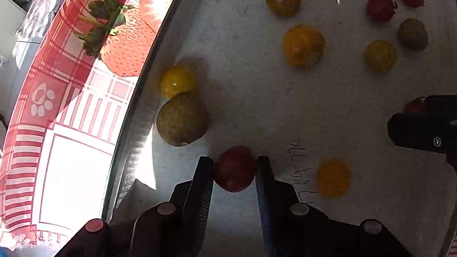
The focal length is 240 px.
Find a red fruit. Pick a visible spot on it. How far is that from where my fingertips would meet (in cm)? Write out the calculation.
Where the fingertips would meet: pixel (234, 164), depth ≈ 13.1 cm
Red fruit: pixel (235, 169), depth ≈ 11.4 cm
Forward = object depth - fingertip depth = 11.4 - 13.1 = -1.7 cm
Right of the fingertips ≈ 0.0 cm
Down from the fingertips ≈ -0.2 cm
Straight-line distance = √(forward² + right² + down²) = √((-1.7)² + 0.0² + (-0.2)²) = 1.7 cm
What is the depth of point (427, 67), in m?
0.14
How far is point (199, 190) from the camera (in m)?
0.09
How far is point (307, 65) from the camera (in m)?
0.13
